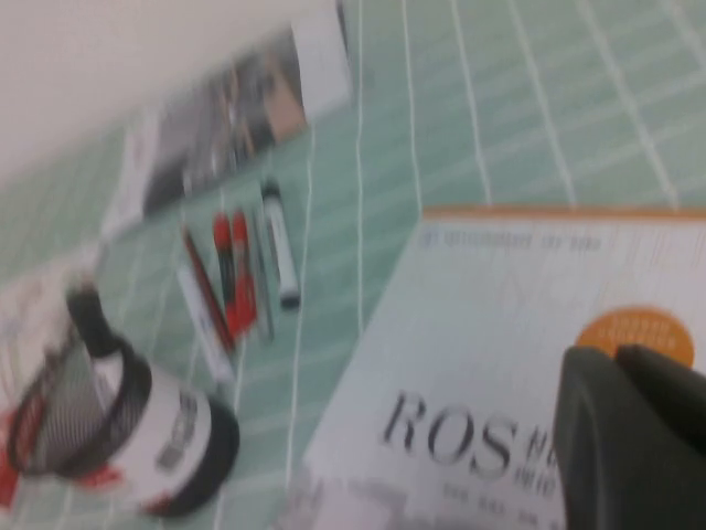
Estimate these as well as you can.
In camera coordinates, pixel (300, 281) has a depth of 46.5 cm.
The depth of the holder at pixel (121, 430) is 33.8 cm.
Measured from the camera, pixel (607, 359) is 10.5 cm away.
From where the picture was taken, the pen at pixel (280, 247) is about 48.5 cm away.
